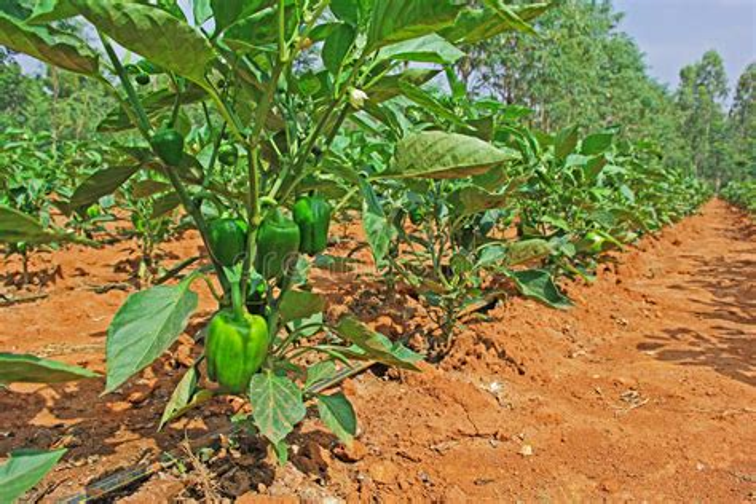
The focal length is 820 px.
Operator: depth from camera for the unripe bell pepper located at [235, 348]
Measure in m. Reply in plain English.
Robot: The z-distance from the camera to the unripe bell pepper located at [235, 348] is 0.913 m.
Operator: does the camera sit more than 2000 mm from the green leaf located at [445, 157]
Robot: Nope
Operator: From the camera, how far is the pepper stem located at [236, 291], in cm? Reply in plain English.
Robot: The pepper stem located at [236, 291] has a depth from the camera of 92.4 cm.
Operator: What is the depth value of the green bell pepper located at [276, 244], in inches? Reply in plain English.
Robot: The green bell pepper located at [276, 244] lies at roughly 36.6 in from the camera.
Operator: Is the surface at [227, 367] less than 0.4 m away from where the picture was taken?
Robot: Nope
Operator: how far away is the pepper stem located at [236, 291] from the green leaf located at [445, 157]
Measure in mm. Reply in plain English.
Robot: The distance separating the green leaf located at [445, 157] and the pepper stem located at [236, 291] is roughly 279 mm.
